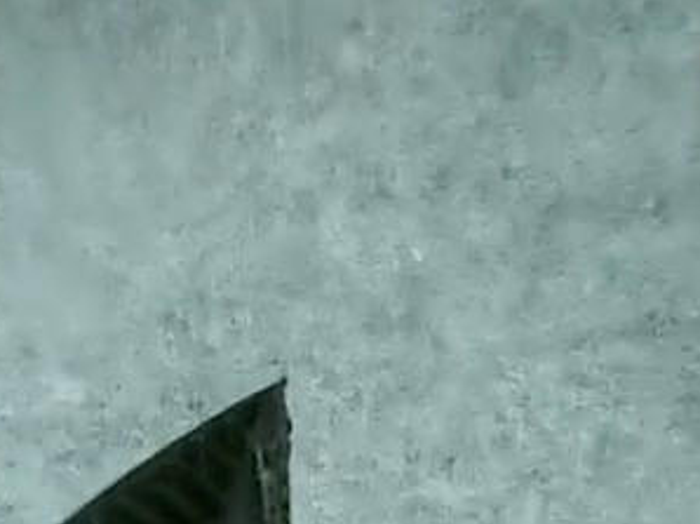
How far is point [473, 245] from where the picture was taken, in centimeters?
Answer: Roughly 18.1 centimeters
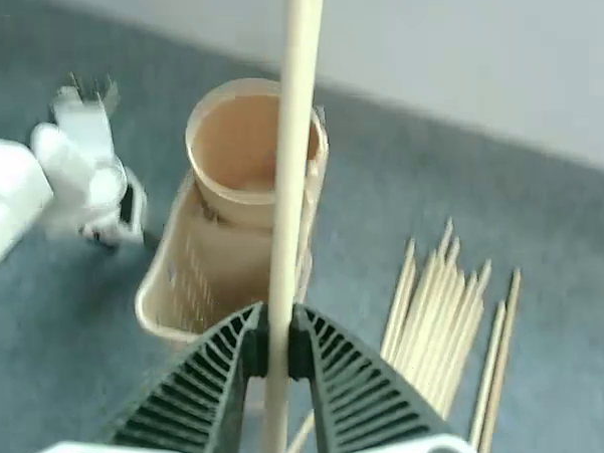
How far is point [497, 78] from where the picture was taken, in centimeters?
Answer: Roughly 44.6 centimeters
